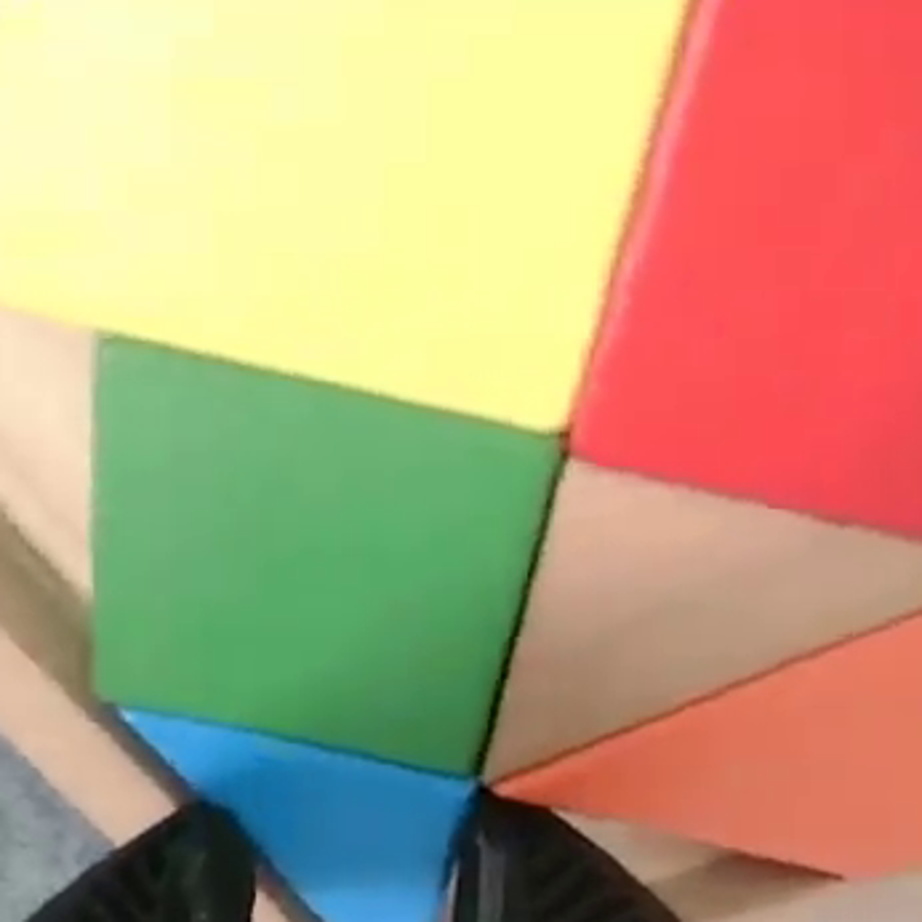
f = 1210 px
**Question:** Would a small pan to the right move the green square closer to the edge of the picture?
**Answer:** Yes

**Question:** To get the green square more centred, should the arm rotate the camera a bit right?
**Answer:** No

